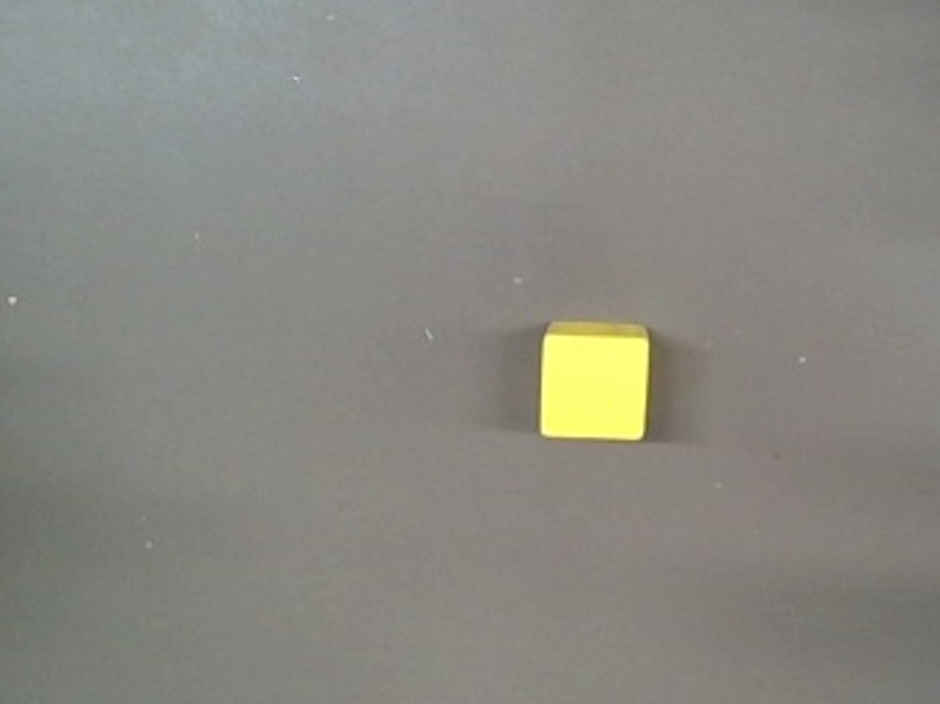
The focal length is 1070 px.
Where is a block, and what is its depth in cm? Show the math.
Location: (592, 380)
Opposite edges: (597, 323), (597, 441)
Size in the image = 441 − 323 = 118 px
Actual size ≈ 5.6 cm
Depth = focal length × actual size ÷ size in the image = 1070 × 5.6 ÷ 118 = 50.8 cm
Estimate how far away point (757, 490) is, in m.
0.56
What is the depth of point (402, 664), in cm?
58.5
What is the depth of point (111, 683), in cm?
59.1
